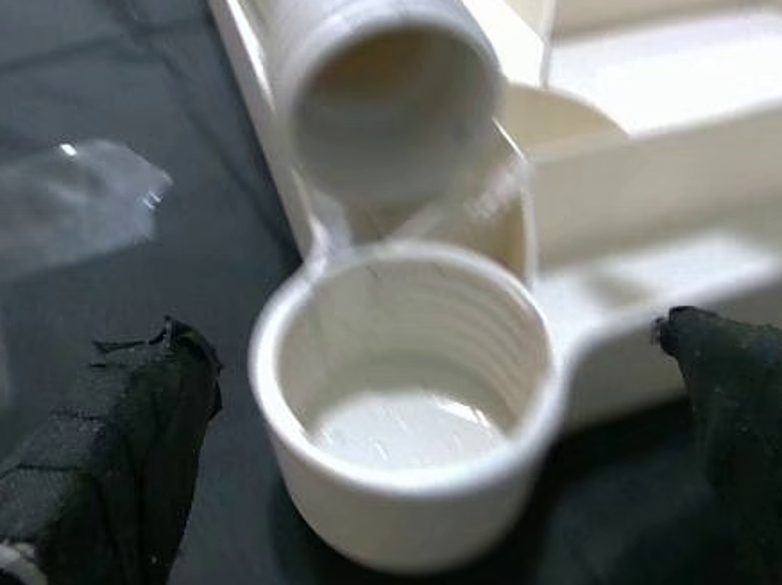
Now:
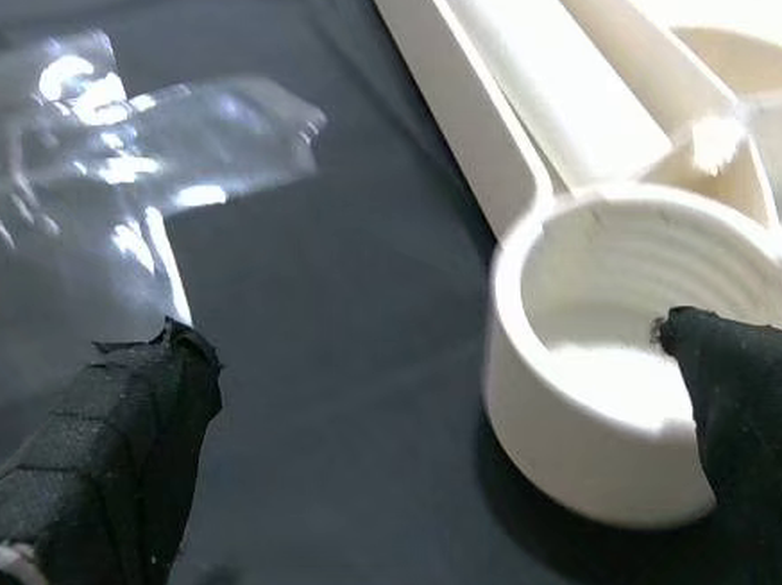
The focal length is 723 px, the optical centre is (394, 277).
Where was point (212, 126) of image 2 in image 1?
[58, 193]
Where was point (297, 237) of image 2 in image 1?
[128, 302]
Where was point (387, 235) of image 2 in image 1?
[215, 297]
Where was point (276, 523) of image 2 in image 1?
hidden
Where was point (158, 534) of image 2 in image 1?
on the gripper
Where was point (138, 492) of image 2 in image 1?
on the gripper
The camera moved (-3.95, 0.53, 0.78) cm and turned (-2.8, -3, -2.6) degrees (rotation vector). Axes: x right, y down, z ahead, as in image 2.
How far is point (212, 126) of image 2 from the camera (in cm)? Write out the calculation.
Same point in image 1: (58, 193)
Lens distortion: small
Without the rotation = (58, 193) rotated by (2.8, 3, 2.6) degrees = (106, 145)
Parallax in x = 106 - 212 = -106 px
Pixels from centre = 106 - 394 = -288 px
Depth = (focal length · move right - pixels from centre · move ahead) / parallax = (723 · (-3.95) - (-288) · 0.78) / (-106) = (-2855.85 - (-224.64)) / (-106) = -2631.21 / (-106) = 24.8 cm
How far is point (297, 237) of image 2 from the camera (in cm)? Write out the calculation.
Same point in image 1: (128, 302)
Lens distortion: small
Without the rotation = (128, 302) rotated by (2.8, 3, 2.6) degrees = (170, 256)
Parallax in x = 170 - 297 = -127 px
Pixels from centre = 170 - 394 = -224 px
Depth = (focal length · move right - pixels from centre · move ahead) / parallax = (723 · (-3.95) - (-224) · 0.78) / (-127) = (-2855.85 - (-174.72)) / (-127) = -2681.13 / (-127) = 21.1 cm
